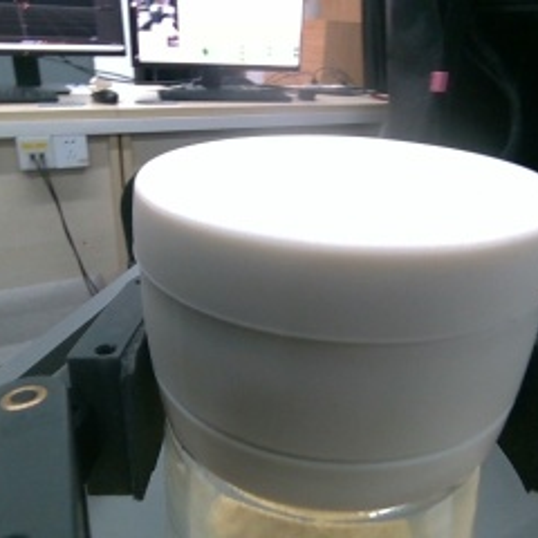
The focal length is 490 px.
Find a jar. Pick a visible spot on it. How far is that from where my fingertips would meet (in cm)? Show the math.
Where the fingertips would meet: pixel (312, 302), depth ≈ 11.4 cm
Jar: pixel (350, 303), depth ≈ 5.2 cm
Ahead = object depth - fingertip depth = 5.2 - 11.4 = -6.2 cm
Right of the fingertips ≈ -0.1 cm
Down from the fingertips ≈ -0.4 cm
Straight-line distance = sqrt(ahead^2 + right^2 + down^2) = sqrt((-6.2)^2 + (-0.1)^2 + (-0.4)^2) = 6.2 cm
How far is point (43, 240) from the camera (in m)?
1.420
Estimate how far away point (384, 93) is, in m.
1.856
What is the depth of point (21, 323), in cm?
161.7
